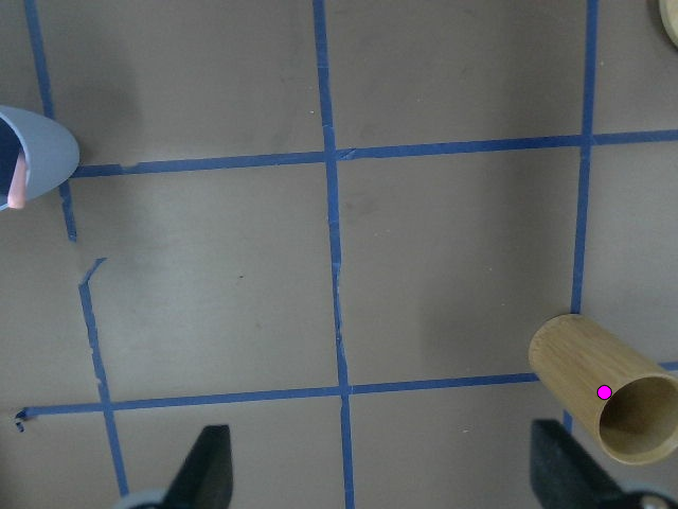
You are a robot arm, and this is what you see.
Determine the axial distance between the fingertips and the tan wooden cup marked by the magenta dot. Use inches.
8.5
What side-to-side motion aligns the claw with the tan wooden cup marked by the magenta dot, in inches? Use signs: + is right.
+7.6
